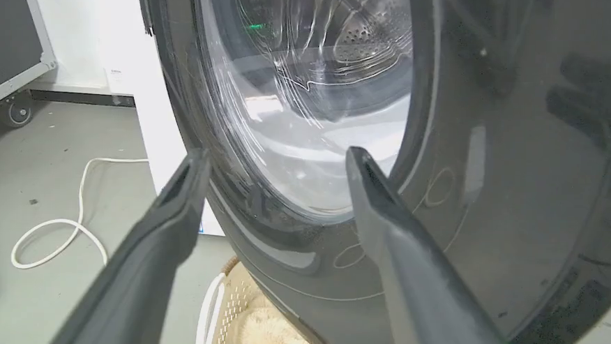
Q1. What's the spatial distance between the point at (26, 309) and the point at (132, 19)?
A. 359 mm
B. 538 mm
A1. B

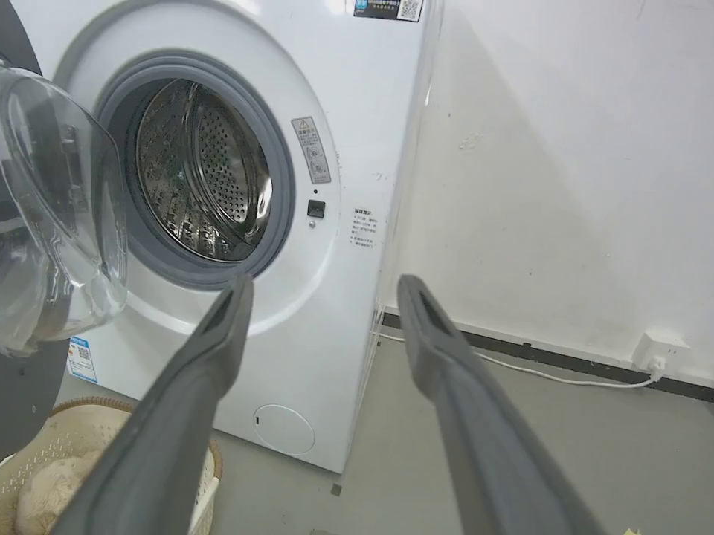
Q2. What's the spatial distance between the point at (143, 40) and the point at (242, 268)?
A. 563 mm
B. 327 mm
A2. B

